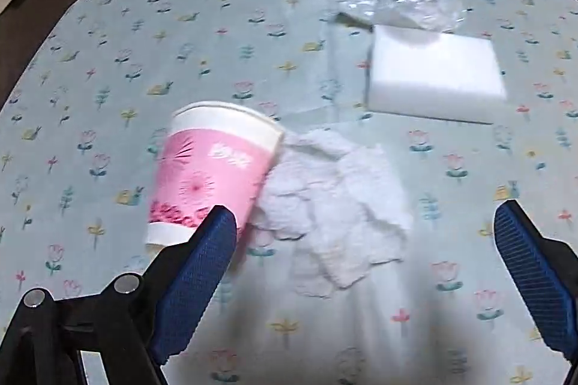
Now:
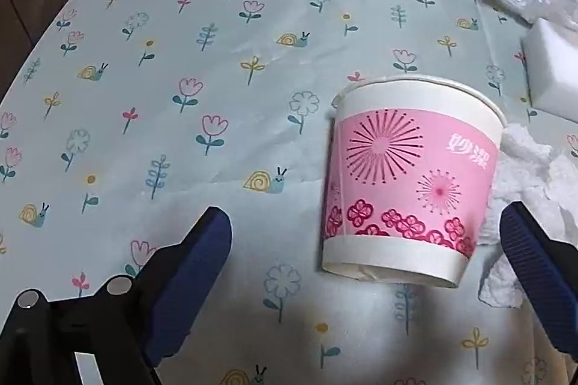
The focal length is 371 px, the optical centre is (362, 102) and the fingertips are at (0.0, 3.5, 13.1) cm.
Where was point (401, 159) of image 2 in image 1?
[176, 167]
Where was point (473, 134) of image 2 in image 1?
[236, 142]
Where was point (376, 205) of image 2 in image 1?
[159, 201]
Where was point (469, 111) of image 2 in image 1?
[237, 124]
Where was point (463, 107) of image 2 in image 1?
[232, 121]
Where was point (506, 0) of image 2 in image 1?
[355, 15]
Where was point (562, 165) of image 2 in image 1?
[361, 160]
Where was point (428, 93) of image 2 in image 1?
[206, 115]
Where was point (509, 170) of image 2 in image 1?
[291, 170]
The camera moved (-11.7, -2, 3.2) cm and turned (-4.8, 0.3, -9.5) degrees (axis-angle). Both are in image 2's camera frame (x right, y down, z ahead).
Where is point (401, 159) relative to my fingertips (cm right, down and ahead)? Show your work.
Same point in image 1: (176, 167)
Lens distortion: too large to triangulate
Estimated depth ≈ 14.5 cm
Right of the camera = (x − centre x) × depth ÷ focal length = (401 − 362) × 14.5 ÷ 371 = 1.5 cm
Down from the camera = (y − centre y) × depth ÷ focal length = (159 − 102) × 14.5 ÷ 371 = 2.2 cm
Offset = (right, down, depth) − fingertips = (1.5, 2.2, 14.5) − (0.0, 3.5, 13.1) = (1.5, -1.3, 1.4) cm
Is that point where the fingertips would close? no
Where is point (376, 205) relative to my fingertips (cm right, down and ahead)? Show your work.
Same point in image 1: (159, 201)
Lens distortion: too large to triangulate
Estimated depth ≈ 13.7 cm
Right of the camera = (x − centre x) × depth ÷ focal length = (376 − 362) × 13.7 ÷ 371 = 0.5 cm
Down from the camera = (y − centre y) × depth ÷ focal length = (205 − 102) × 13.7 ÷ 371 = 3.8 cm
Offset = (right, down, depth) − fingertips = (0.5, 3.8, 13.7) − (0.0, 3.5, 13.1) = (0.5, 0.3, 0.6) cm
Is that point where the fingertips would close? maybe
